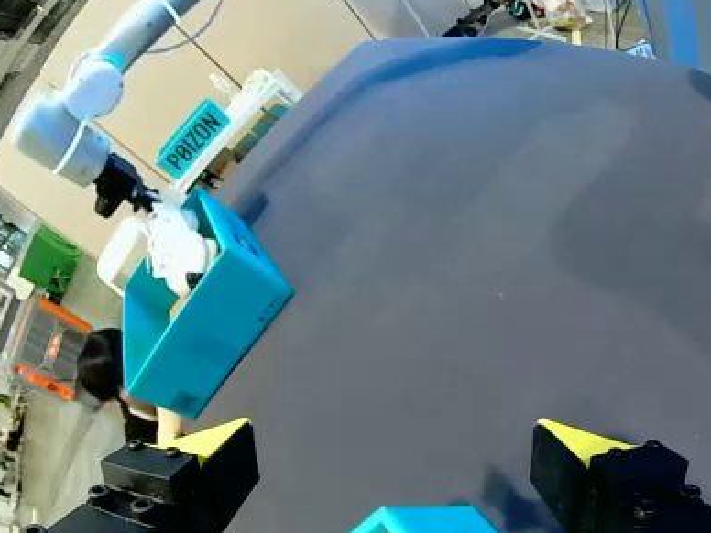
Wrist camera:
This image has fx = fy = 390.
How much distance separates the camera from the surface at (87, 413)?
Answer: 3212mm
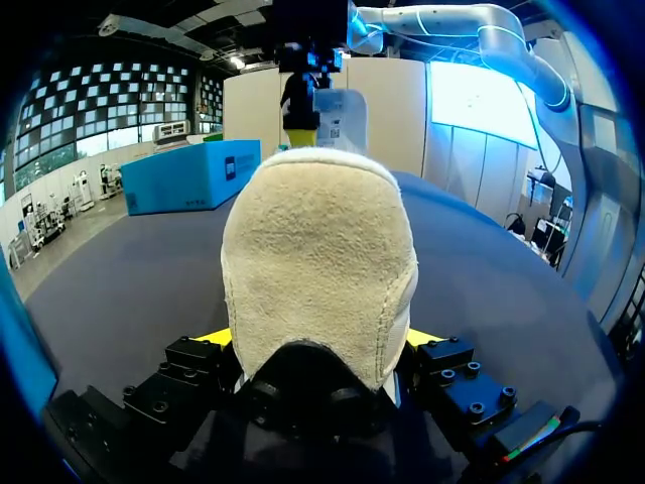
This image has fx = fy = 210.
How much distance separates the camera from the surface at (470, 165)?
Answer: 1789mm
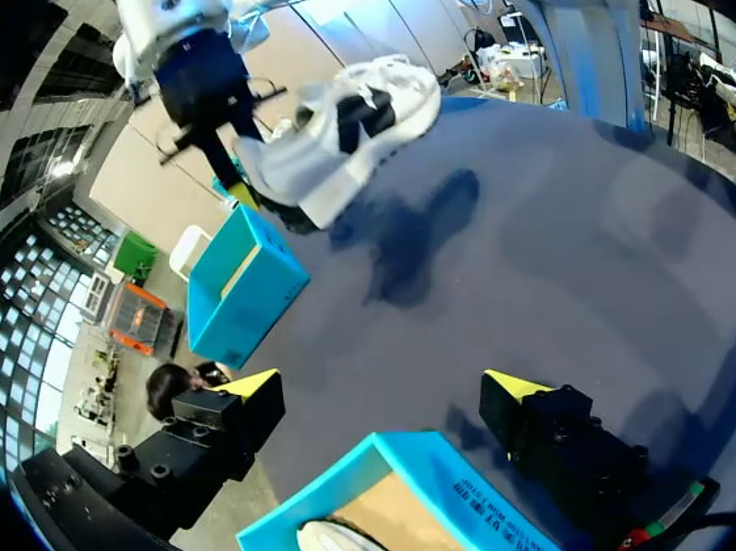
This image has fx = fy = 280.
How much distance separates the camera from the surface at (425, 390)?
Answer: 347mm
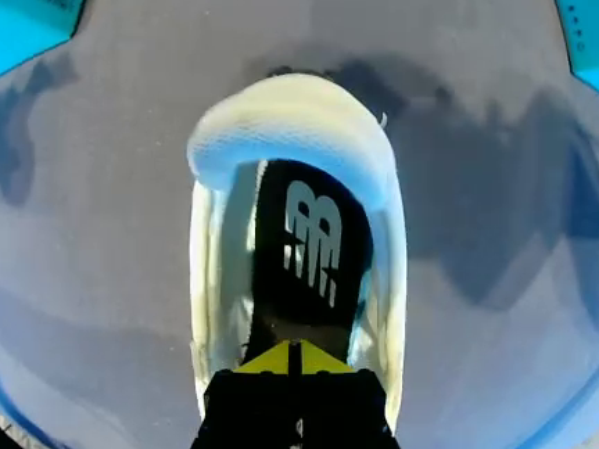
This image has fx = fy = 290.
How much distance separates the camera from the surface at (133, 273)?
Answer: 182mm
